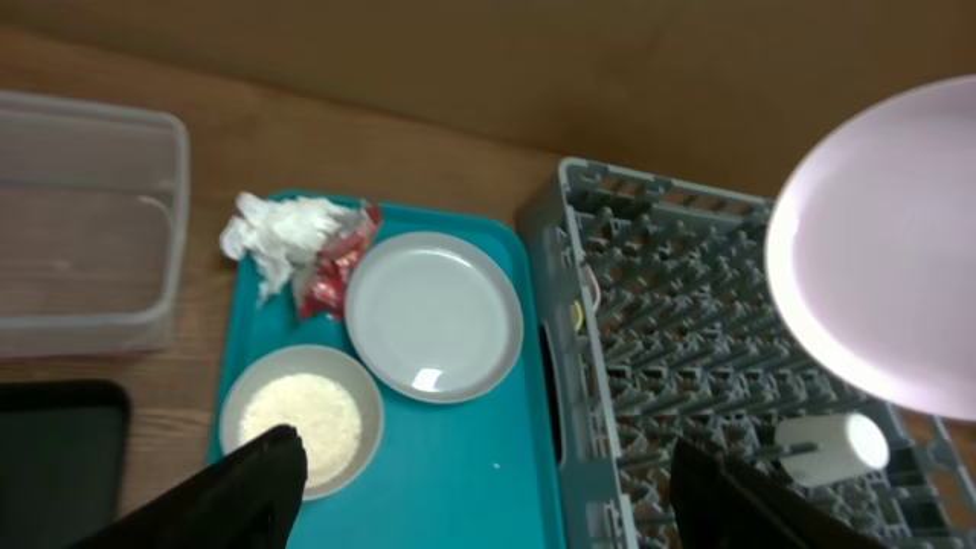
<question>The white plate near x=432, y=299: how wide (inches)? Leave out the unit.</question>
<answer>7.3</answer>
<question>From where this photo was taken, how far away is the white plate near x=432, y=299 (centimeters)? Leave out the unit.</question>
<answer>52.7</answer>
